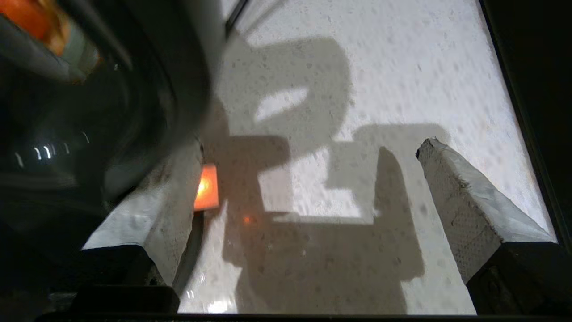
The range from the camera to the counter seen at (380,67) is 6.5 in.
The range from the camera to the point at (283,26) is 7.2 in.
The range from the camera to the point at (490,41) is 6.3 in.
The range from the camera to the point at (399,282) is 5.2 in.
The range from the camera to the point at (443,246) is 5.2 in.
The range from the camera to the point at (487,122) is 5.8 in.
